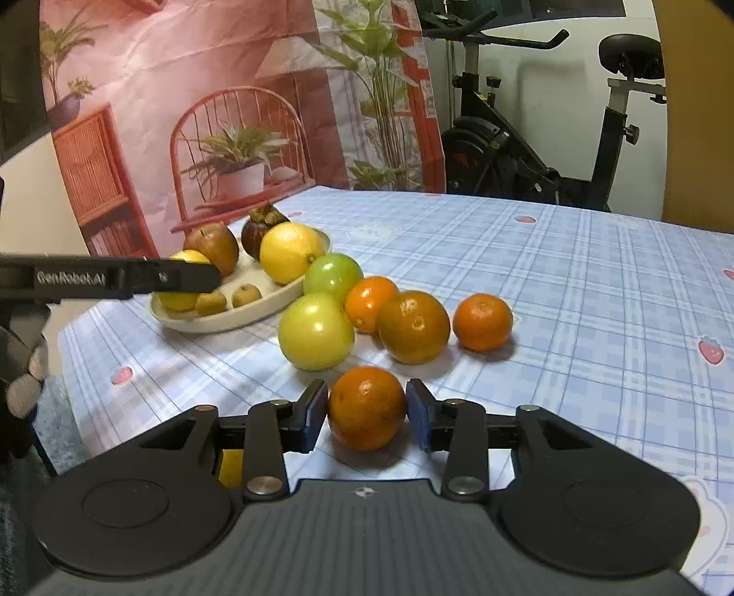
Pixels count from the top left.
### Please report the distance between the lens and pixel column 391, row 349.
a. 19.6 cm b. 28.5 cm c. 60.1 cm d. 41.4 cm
a

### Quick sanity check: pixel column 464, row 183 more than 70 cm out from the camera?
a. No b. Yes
b

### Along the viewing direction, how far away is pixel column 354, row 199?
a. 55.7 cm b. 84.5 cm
a

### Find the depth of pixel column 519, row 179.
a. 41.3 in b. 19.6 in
a

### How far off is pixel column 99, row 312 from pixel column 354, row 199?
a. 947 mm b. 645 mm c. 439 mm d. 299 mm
c

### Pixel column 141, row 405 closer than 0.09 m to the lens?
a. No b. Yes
a

